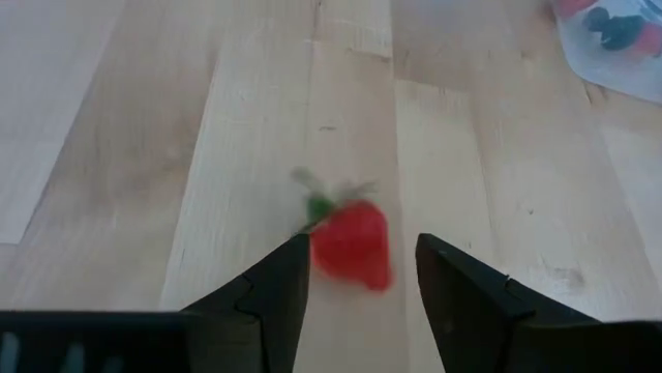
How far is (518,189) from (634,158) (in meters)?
0.099

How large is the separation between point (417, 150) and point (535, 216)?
0.070 meters

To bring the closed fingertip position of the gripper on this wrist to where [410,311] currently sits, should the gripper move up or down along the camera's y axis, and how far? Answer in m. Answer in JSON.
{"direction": "down", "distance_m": 0.030}

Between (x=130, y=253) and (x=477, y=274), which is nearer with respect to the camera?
(x=477, y=274)

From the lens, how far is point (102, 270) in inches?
4.59

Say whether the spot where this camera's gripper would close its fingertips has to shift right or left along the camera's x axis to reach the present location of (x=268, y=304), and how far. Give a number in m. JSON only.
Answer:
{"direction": "left", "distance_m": 0.022}

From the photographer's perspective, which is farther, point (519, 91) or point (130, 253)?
point (519, 91)

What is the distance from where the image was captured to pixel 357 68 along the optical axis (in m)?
0.185

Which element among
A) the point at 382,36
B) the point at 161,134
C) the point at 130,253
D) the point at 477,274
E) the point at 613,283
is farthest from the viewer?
the point at 382,36

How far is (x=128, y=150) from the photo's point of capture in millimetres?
137

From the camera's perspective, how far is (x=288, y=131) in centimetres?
15.8

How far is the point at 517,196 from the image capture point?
174 millimetres

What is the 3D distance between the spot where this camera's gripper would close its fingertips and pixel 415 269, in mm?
45

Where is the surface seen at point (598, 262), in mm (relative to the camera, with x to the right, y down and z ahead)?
(135, 37, 169)

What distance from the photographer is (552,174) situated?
18.6cm

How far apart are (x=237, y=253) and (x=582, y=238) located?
0.172m

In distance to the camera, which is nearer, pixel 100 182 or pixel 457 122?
pixel 100 182

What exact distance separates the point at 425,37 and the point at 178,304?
20.0 centimetres

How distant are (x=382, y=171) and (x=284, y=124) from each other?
5.1cm

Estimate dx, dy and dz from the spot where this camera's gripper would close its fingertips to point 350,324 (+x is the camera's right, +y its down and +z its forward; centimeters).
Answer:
(-0.4, 3.3, 1.9)

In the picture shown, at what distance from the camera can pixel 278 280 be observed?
7.2 cm

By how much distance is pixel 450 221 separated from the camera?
15.8 centimetres

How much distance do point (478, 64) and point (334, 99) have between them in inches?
4.10

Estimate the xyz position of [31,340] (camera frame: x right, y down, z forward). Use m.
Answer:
(-0.032, 0.016, 0.035)

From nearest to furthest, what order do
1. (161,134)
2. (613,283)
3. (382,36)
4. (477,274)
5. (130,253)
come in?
(477,274)
(130,253)
(161,134)
(613,283)
(382,36)

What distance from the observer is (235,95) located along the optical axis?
0.160 meters

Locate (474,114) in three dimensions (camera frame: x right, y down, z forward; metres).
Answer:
(0.081, -0.043, 0.192)
